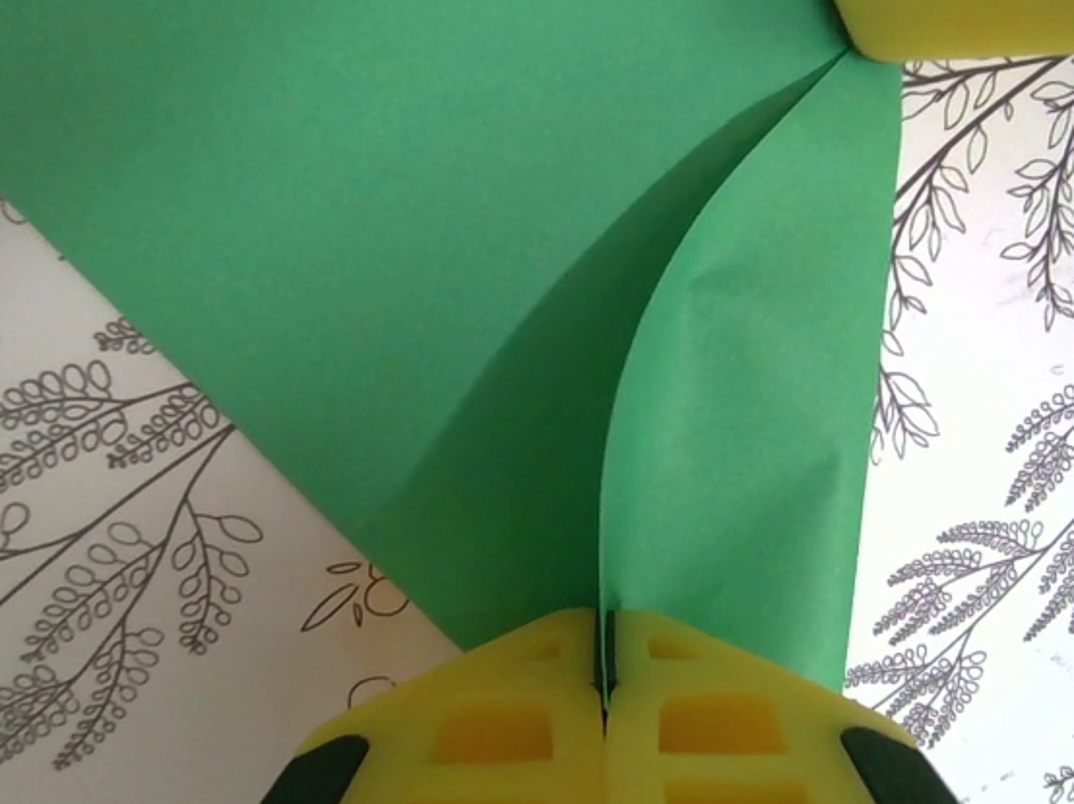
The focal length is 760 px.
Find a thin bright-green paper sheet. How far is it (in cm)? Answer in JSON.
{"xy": [386, 157], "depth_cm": 8.3}
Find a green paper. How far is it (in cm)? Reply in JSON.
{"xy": [735, 458], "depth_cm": 9.5}
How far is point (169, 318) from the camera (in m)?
0.080
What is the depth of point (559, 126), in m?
0.087
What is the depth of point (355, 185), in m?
0.082
